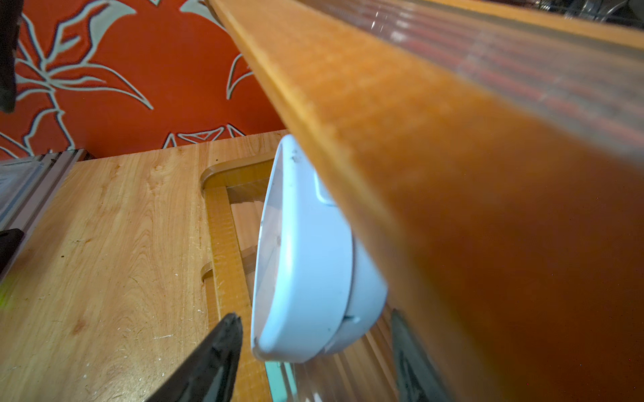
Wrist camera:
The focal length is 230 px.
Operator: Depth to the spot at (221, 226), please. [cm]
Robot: The spot at (221, 226) appears at a camera distance of 17.9 centimetres.
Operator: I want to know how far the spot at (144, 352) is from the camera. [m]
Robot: The spot at (144, 352) appears at a camera distance of 0.258 metres.
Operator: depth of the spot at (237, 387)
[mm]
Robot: The spot at (237, 387) has a depth from the camera of 114 millimetres.
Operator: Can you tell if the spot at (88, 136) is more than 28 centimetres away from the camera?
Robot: yes
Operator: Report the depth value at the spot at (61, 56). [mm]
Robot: Relative to the camera, the spot at (61, 56) sits at a depth of 407 millimetres.
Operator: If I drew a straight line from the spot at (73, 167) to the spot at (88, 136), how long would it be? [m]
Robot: The direct distance between the spot at (73, 167) and the spot at (88, 136) works out to 0.077 metres.
